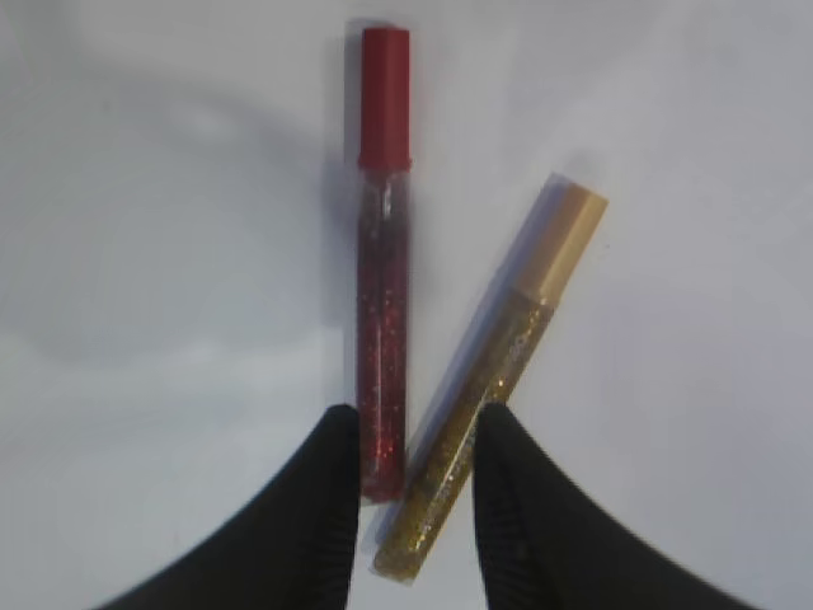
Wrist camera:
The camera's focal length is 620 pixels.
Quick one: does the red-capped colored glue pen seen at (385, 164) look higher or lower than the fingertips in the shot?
higher
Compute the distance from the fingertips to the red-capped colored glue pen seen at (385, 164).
7.4 centimeters
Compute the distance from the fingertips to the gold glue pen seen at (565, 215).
8.1 centimeters
